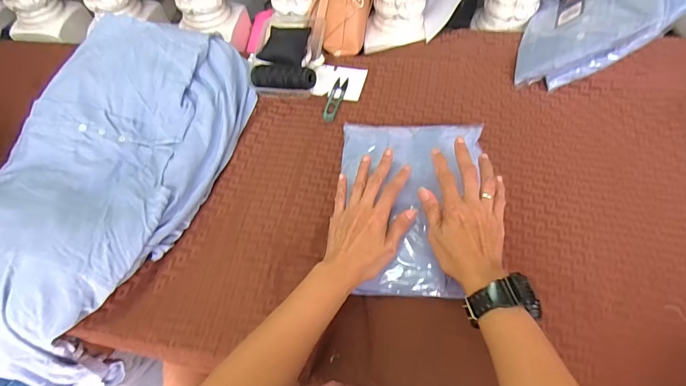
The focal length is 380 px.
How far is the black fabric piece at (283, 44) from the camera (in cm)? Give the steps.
Endpoints: (256, 54), (306, 54)
Actual size ≈ 9.1 cm
Size in pixels = 306 - 256 = 50 px
Depth = focal length · actual size / size in pixels = 380 · 9.1 / 50 = 69.2 cm
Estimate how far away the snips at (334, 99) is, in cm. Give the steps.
Endpoints: (341, 78), (326, 121)
Actual size ≈ 7.9 cm
Size in pixels = √((341 - 326)² + (121 - 78)²) = 46 px
Depth = focal length · actual size / size in pixels = 380 · 7.9 / 46 = 65.3 cm
